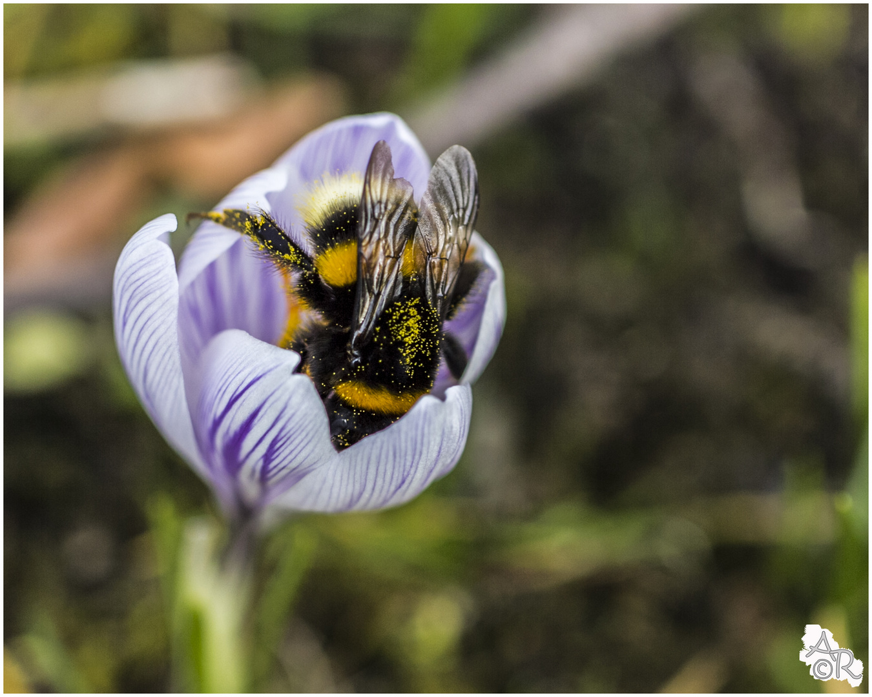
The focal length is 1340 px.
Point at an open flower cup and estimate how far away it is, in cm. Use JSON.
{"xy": [253, 375], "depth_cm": 10.1}
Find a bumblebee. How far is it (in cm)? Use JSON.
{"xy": [374, 284], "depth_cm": 9.4}
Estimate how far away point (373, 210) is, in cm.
9.4
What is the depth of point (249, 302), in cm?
11.5
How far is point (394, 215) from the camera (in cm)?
9.5
